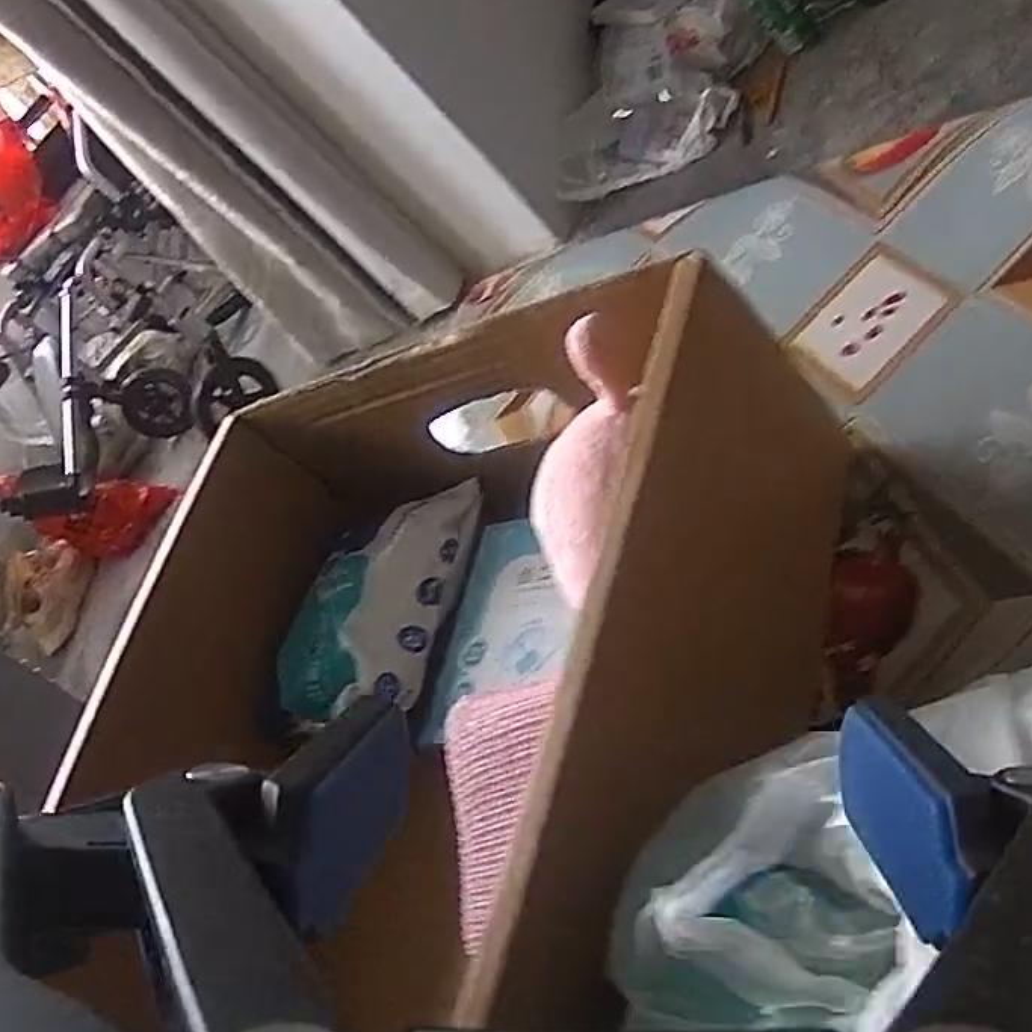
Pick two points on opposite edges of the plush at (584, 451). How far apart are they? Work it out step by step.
Actual span ≈ 8.5 cm
Edge pixels: (556, 582), (607, 351)
Span in pixels = √((607 − 556)² + (582 − 351)²) = 237 px
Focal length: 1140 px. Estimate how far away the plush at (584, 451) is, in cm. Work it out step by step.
Distance from the camera = focal length × actual span ÷ span in pixels = 1140 × 8.5 ÷ 237 = 40.9 cm
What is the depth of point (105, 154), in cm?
168.8
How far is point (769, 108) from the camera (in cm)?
160.9
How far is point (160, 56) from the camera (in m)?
1.46
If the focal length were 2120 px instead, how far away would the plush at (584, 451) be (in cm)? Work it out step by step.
Distance from the camera = focal length × actual span ÷ span in pixels = 2120 × 8.5 ÷ 237 = 76.0 cm
